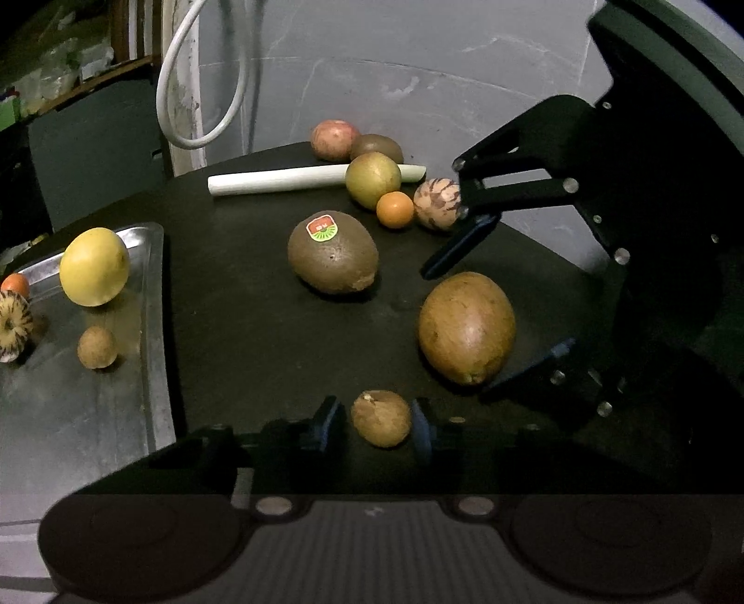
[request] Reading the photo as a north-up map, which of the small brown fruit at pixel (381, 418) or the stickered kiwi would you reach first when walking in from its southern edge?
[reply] the small brown fruit
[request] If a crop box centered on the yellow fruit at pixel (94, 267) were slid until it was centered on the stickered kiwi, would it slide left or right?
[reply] right
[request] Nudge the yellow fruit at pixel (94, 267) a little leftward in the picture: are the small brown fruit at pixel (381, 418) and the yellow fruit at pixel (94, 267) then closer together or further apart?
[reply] further apart
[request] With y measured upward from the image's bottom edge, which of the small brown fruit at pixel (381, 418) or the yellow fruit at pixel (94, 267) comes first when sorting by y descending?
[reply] the yellow fruit
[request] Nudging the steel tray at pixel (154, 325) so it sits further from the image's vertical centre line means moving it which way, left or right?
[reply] left
